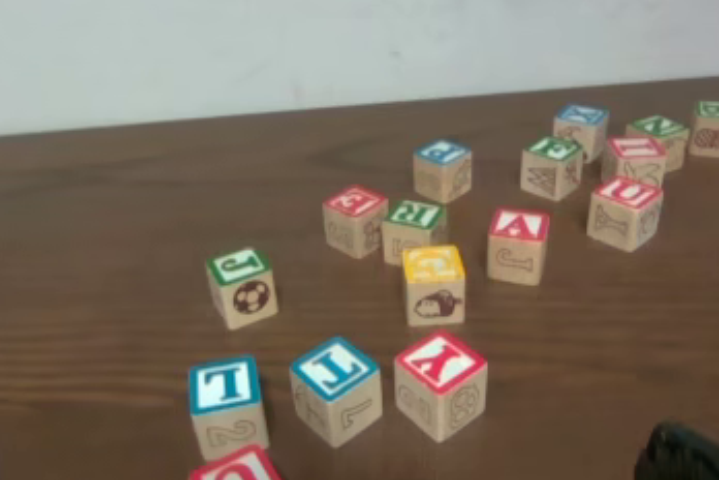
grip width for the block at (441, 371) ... 0.041 meters.
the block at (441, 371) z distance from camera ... 0.286 meters.
